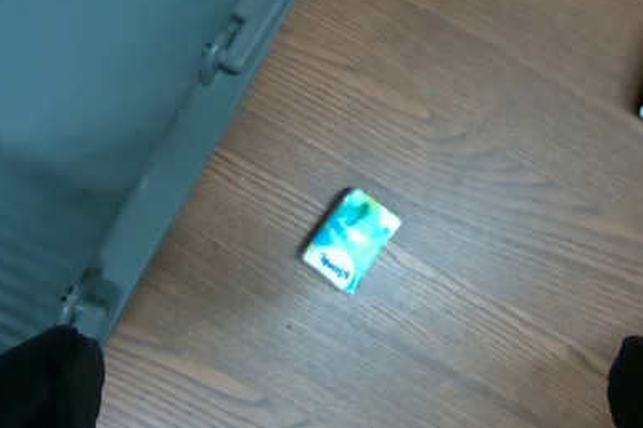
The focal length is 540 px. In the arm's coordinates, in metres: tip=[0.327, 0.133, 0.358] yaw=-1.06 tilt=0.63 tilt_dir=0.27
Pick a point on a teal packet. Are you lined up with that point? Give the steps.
Teal packet: at (341, 252)
Going straight down, the gripper lands at: (274, 274)
Error right in the picture ≈ 0.051 m
Error up in the picture ≈ 0.020 m
Picture right, in the arm's axes = (cos(yaw), sin(yaw)) = (cos(-1.06), sin(-1.06)) = (0.489, -0.872)
Picture up, in the arm's axes = (-sin(yaw), cos(yaw)) = (0.872, 0.489)
Move = error right × picture right + error up × picture up = 0.051 × (0.489, -0.872) + 0.020 × (0.872, 0.489) = (0.042, -0.035) m
Target = tip + move = (0.327, 0.133) + (0.042, -0.035) = (0.369, 0.098) m
Length of the move = √(0.042² + (-0.035)²) = 0.055 m
Lined up (within 0.02 m)? 0.055 ≥ 0.02, so no
